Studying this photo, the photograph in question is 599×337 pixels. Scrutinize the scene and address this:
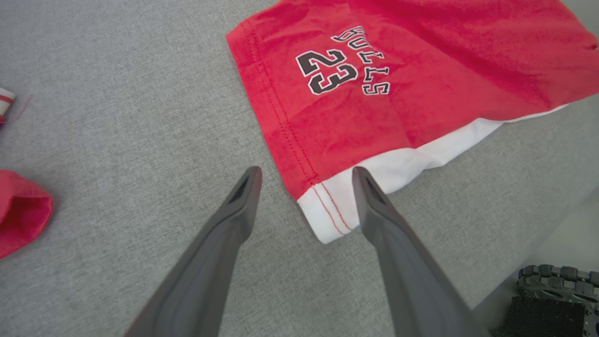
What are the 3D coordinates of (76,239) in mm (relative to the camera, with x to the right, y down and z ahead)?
(-112, 40, 108)

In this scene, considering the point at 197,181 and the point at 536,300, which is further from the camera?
the point at 536,300

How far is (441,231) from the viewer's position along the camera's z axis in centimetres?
13.4

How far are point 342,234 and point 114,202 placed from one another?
0.121 metres

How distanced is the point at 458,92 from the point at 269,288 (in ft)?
0.574

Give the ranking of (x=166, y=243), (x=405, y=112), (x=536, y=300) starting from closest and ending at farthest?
(x=166, y=243), (x=405, y=112), (x=536, y=300)

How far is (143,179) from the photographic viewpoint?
0.121 metres

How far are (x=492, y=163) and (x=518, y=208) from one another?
0.111 ft

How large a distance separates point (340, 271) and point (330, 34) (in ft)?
0.491

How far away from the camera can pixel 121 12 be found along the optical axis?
0.549 feet

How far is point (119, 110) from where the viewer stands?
5.26 inches

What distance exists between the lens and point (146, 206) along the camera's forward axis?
117 millimetres

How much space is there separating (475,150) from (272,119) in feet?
0.453

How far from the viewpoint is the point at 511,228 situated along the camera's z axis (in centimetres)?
14.1

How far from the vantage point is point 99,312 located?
3.92 inches

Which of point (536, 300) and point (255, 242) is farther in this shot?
point (536, 300)

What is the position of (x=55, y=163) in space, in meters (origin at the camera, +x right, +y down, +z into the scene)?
(-0.136, 0.002, 0.119)

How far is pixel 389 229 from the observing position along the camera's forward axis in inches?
2.92

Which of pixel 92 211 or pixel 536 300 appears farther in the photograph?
pixel 536 300

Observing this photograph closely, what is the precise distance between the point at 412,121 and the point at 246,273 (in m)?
0.135

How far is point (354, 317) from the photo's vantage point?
11.4 cm

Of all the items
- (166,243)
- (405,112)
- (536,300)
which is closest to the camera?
(166,243)

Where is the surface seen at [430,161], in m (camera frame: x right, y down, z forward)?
(0.082, 0.001, 0.140)
